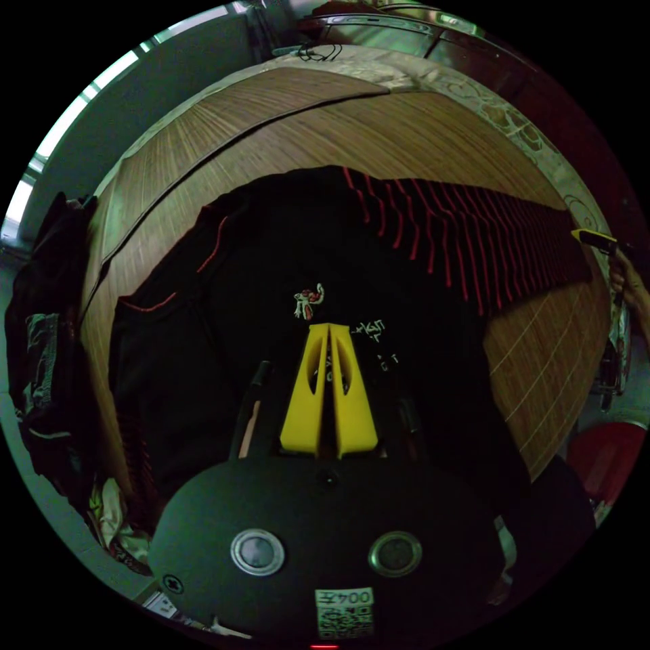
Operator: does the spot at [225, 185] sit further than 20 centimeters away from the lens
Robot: Yes
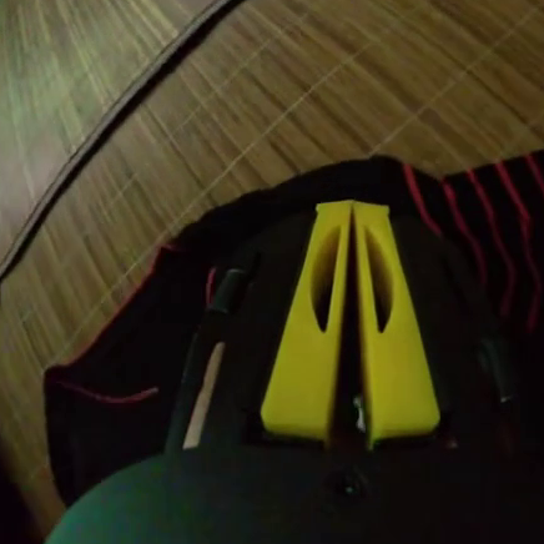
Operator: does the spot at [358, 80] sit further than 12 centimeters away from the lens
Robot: Yes
